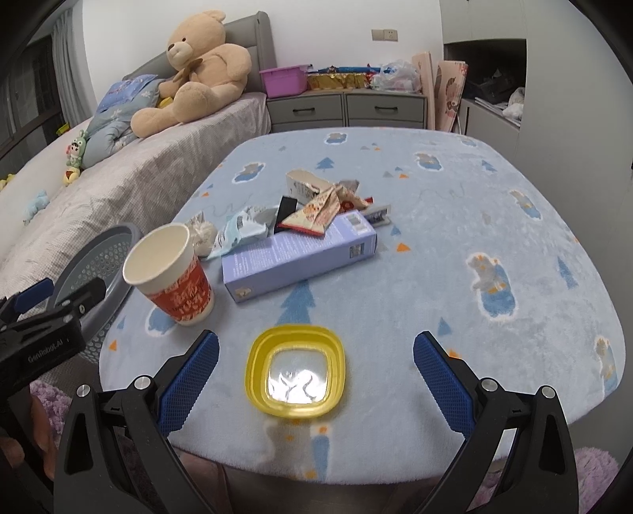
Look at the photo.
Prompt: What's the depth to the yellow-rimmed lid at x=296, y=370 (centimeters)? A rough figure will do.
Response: 17

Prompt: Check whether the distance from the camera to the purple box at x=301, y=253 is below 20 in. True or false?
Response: true

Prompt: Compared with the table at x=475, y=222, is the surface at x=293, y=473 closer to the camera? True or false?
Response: true

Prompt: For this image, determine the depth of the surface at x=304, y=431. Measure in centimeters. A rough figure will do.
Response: 14

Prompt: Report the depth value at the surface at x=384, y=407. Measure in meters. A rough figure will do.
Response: 0.15

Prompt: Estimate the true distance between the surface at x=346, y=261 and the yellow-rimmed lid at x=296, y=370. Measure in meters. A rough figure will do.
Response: 0.11

